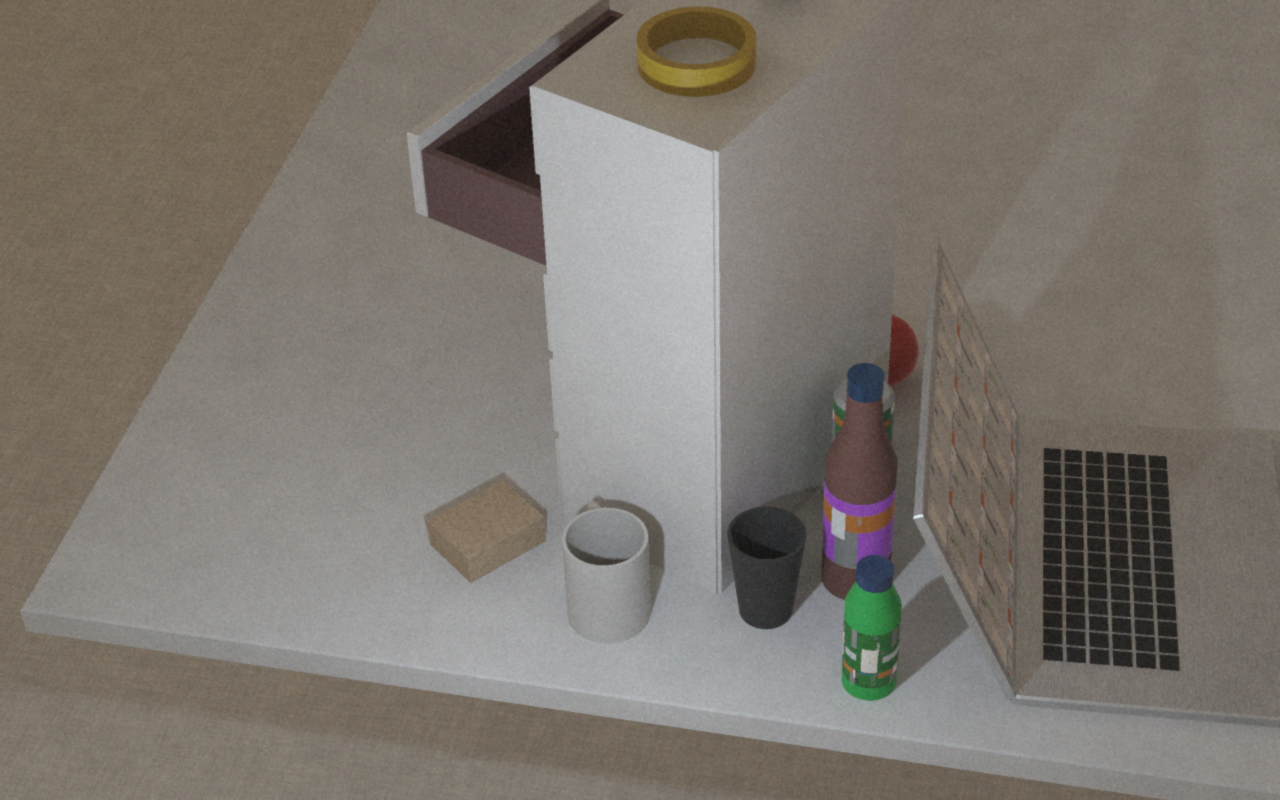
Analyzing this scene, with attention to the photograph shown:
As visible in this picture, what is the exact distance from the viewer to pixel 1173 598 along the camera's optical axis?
1.872 m

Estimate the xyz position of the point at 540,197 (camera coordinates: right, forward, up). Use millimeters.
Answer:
(-80, 1767, 163)

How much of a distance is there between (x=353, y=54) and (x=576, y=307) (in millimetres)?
908

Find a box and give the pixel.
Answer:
(487,531)

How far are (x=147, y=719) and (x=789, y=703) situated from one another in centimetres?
110.1

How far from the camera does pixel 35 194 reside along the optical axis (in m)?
3.477

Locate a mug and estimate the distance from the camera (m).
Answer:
(608, 589), 1.827 m

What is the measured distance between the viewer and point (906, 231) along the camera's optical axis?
2300 mm

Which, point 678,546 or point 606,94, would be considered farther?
point 678,546

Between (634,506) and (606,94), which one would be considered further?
(634,506)

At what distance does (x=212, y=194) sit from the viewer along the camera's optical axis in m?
3.463

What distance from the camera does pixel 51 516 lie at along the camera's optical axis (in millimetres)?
2914

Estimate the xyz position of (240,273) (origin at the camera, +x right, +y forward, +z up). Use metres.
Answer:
(-0.414, 2.278, 0.131)

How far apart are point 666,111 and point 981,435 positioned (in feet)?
1.473

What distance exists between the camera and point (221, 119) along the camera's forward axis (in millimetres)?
3625

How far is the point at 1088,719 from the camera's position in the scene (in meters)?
1.790

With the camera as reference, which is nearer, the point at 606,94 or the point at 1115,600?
the point at 606,94

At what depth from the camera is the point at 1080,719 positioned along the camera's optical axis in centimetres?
179.1

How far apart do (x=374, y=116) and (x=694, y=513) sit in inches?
32.78
